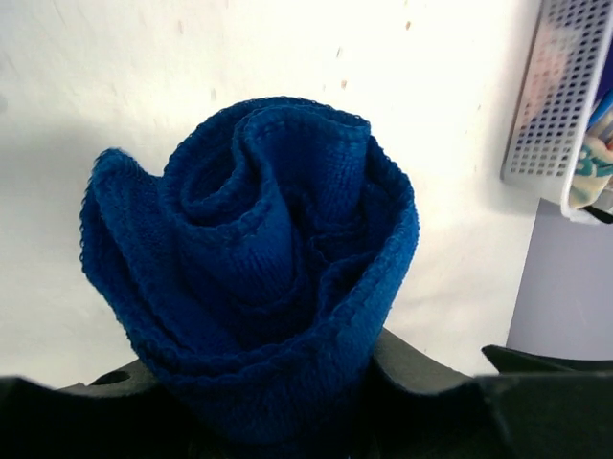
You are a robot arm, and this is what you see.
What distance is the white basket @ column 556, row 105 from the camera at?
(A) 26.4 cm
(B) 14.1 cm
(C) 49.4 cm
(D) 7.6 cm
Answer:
C
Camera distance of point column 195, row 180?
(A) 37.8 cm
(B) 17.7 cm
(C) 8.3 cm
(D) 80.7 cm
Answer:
C
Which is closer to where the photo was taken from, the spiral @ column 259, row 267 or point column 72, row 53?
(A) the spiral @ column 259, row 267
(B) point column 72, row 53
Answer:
A
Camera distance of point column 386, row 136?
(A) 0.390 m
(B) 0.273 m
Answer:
A
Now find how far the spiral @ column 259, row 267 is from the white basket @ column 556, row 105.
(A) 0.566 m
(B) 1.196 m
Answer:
A
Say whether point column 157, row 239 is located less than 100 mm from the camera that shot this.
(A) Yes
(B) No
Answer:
A
